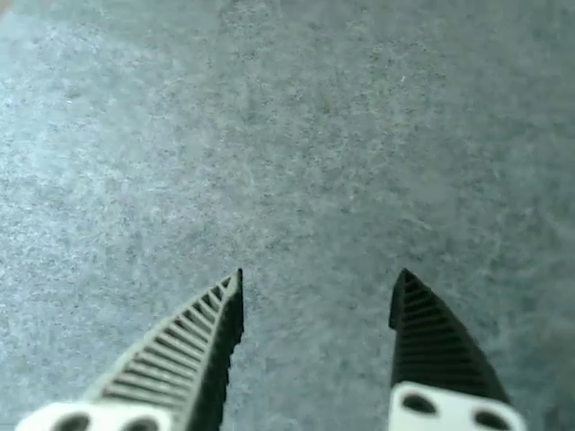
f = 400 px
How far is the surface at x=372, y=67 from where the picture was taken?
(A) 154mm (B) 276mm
(B) 276mm
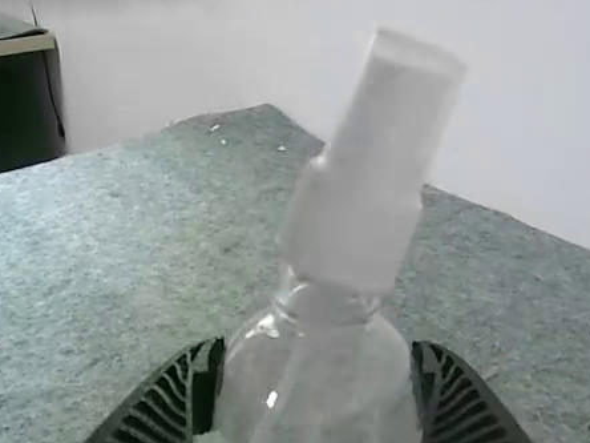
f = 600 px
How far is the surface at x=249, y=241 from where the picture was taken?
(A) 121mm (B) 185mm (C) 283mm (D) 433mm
(D) 433mm
